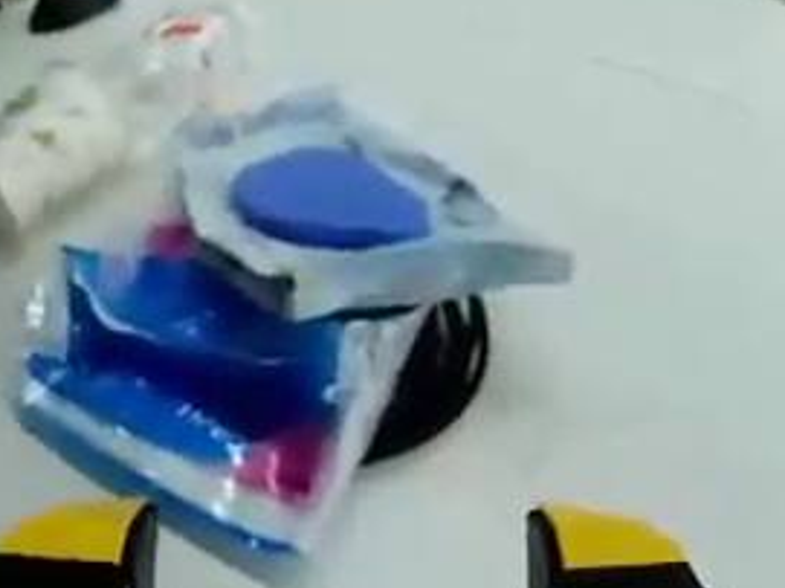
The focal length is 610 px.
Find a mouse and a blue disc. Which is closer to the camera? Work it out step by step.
Mouse: pixel (76, 1), depth ≈ 51.9 cm
Blue disc: pixel (328, 198), depth ≈ 25.8 cm
Depths: 25.8 < 51.9
Answer: blue disc
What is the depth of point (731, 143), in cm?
38.1
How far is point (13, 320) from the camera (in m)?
0.24
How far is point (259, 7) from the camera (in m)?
0.55
